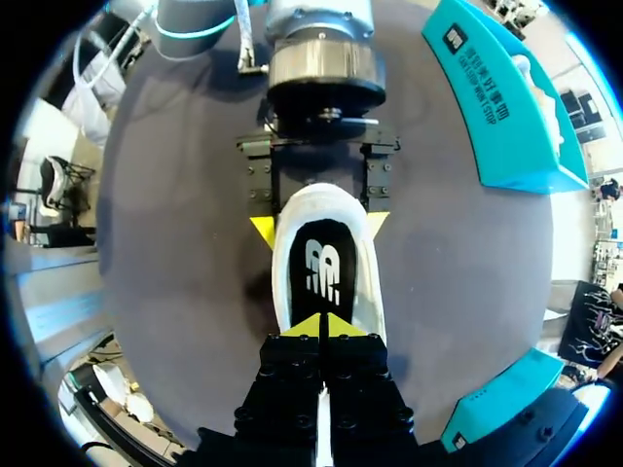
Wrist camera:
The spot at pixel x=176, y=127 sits 0.197 metres from the camera.
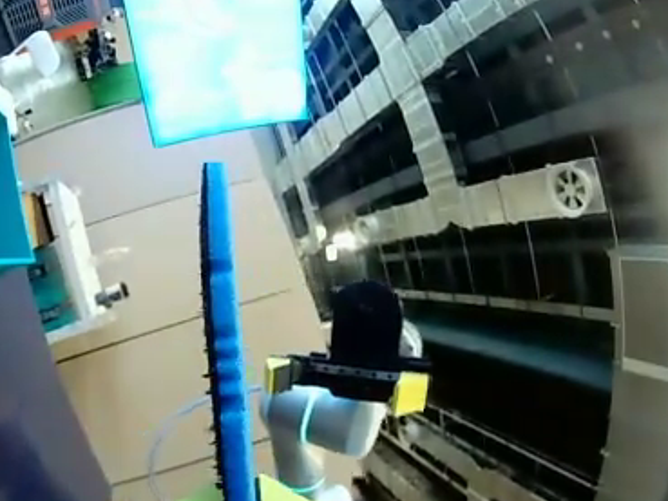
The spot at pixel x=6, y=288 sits 0.587 metres from the camera.
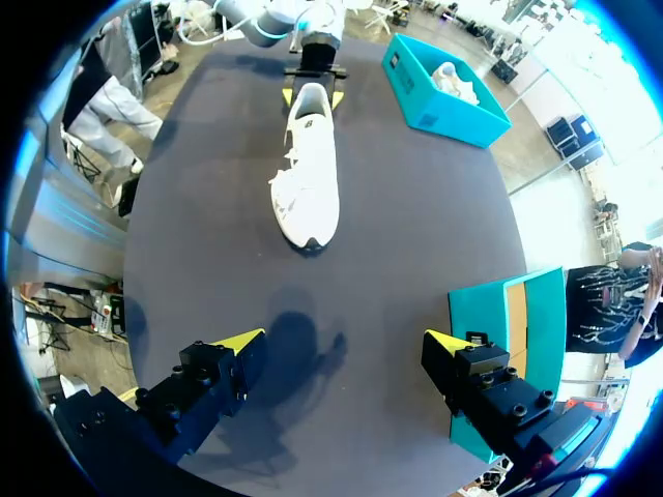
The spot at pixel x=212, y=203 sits 0.329 metres from the camera.
